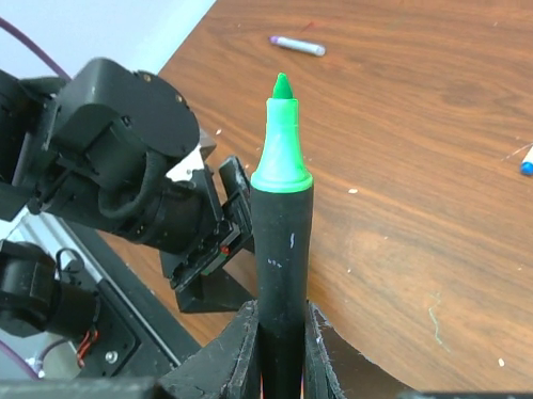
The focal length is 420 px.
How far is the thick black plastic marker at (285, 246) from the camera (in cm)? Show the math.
True size ≈ 1.4 cm
Edges: (255, 246), (309, 246)
Size in pixels = 309 - 255 = 54 px
Distance from the camera = focal length · true size / size in pixels = 420 · 1.4 / 54 = 10.9 cm
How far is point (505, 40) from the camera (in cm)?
42.4
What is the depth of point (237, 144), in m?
0.544
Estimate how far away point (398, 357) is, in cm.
35.4
